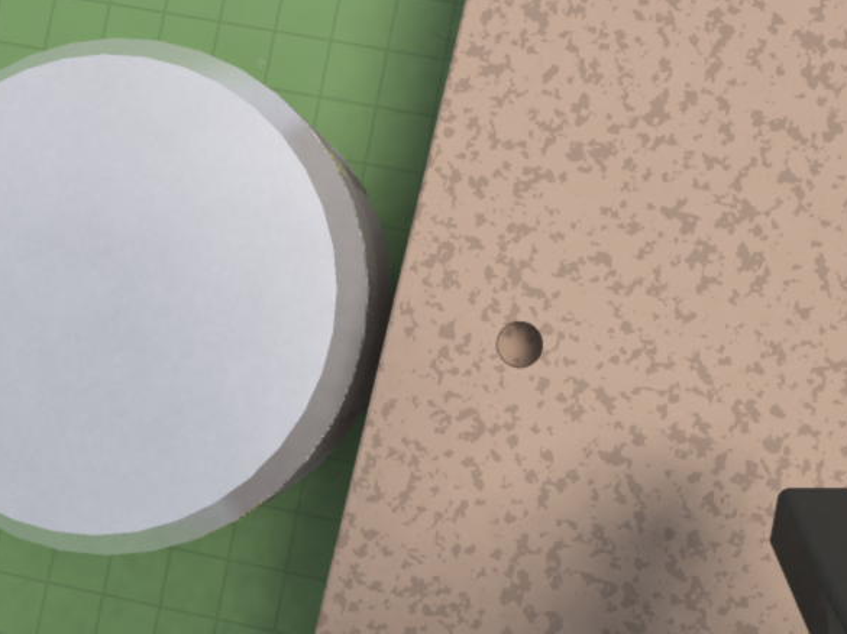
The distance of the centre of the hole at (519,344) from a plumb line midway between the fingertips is 0.040 m.
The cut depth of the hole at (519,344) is 0.007 m.
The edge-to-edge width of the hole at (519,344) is 0.007 m.
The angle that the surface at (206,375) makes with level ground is 0 degrees.
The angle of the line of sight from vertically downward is 7 degrees.
